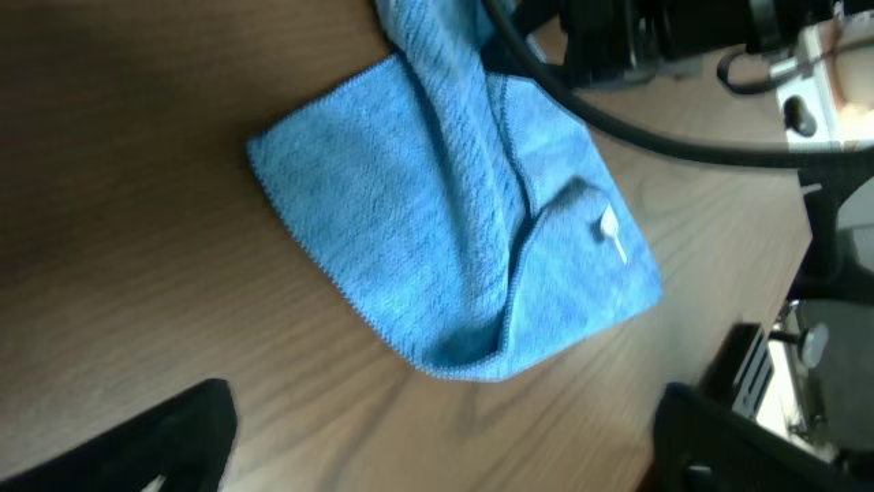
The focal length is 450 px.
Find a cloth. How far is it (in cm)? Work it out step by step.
Pixel: (441, 190)
Edge pixels: (351, 80), (575, 341)
Size in pixels = √((575 − 351)² + (341 − 80)²) = 344 px
Actual size ≈ 18.8 cm
Distance = focal length × actual size ÷ size in pixels = 450 × 18.8 ÷ 344 = 24.6 cm
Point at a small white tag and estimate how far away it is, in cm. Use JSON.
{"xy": [608, 220], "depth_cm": 28.7}
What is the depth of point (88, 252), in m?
0.142
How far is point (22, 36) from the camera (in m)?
0.137
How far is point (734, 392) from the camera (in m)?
0.394
